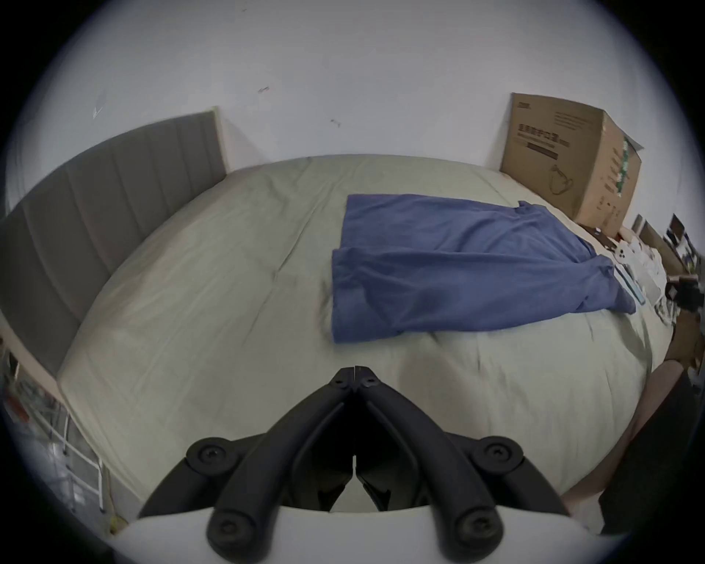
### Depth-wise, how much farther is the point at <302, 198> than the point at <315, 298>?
Roughly 8.6 in.

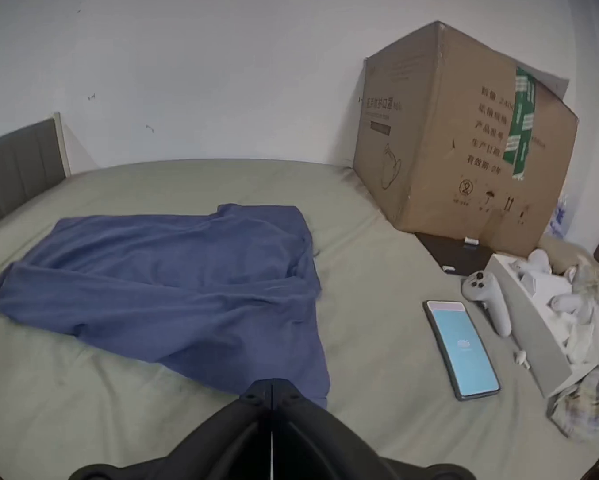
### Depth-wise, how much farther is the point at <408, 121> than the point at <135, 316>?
Roughly 11.5 in.

